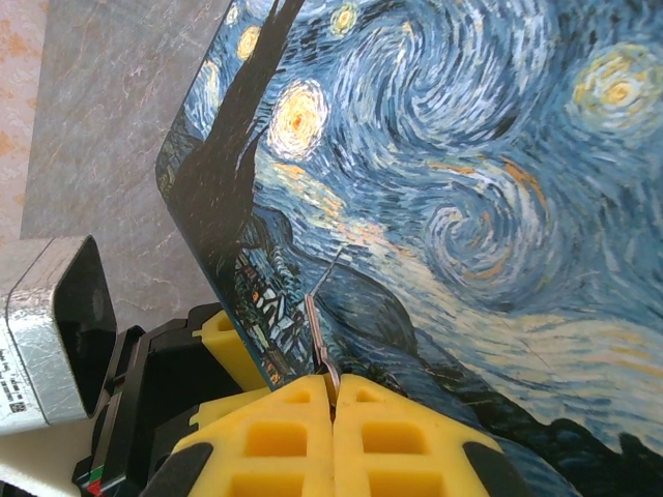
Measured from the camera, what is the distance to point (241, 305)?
124mm

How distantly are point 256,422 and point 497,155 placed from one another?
67 millimetres

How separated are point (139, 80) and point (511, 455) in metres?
0.389

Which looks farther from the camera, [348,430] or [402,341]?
[402,341]

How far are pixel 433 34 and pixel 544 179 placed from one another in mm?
42

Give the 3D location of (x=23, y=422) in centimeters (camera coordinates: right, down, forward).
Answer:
(-8.5, 4.8, 10.9)

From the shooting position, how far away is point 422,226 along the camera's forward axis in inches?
3.45

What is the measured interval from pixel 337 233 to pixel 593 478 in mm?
69

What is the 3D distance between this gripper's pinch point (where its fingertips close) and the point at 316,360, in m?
0.010

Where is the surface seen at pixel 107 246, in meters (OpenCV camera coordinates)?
(-0.204, 0.002, 0.360)

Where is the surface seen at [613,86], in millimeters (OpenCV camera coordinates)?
(46, -26, 67)

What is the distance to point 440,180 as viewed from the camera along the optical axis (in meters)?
0.086

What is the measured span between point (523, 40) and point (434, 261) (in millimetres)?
46

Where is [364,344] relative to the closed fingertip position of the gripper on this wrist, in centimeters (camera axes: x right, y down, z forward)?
(0.6, -1.2, 0.1)

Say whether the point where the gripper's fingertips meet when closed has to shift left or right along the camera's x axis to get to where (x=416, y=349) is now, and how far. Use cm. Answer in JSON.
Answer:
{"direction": "right", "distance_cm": 1.7}

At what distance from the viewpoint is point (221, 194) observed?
0.441 ft

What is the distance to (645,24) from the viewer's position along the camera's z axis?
0.065 metres

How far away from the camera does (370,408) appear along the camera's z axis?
75 millimetres

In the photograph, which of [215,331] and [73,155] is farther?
[73,155]

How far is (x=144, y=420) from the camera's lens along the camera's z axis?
132 millimetres

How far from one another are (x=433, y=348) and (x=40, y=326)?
9.4 centimetres

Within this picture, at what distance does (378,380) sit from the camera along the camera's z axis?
92mm

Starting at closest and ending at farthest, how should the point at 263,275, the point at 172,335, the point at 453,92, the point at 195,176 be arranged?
the point at 453,92 → the point at 263,275 → the point at 195,176 → the point at 172,335

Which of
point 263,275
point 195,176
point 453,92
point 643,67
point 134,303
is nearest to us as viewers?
point 643,67

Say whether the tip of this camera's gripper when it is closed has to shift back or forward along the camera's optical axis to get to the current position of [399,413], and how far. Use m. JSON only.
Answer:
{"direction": "back", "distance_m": 0.020}

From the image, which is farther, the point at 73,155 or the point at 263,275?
the point at 73,155

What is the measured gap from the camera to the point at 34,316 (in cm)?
9.8
